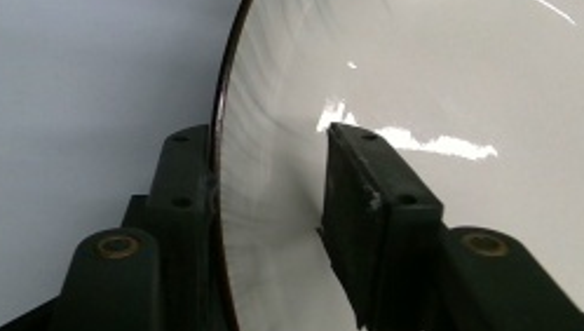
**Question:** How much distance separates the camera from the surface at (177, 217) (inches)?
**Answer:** 2.8 inches

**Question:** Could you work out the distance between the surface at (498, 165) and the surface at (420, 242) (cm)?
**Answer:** 7.5 centimeters

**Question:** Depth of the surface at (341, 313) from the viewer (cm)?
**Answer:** 11.1 centimeters

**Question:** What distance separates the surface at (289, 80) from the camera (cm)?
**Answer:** 10.8 centimeters

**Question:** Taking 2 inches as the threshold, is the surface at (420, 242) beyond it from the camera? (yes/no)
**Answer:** yes

